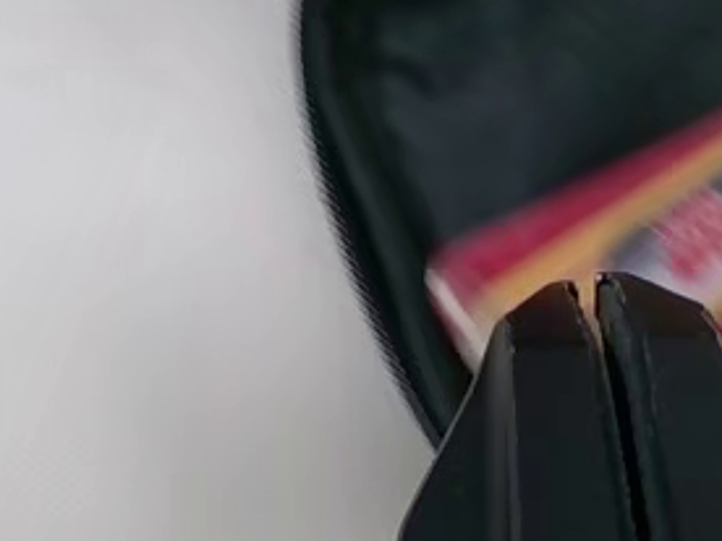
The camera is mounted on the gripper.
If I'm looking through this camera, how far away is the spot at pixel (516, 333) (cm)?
roughly 8.0 cm
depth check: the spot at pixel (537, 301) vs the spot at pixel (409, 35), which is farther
the spot at pixel (409, 35)
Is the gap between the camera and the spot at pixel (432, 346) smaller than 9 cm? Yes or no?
no
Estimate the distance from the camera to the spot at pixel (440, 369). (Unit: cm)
roughly 13.0 cm
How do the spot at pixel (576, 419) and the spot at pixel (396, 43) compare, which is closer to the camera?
the spot at pixel (576, 419)
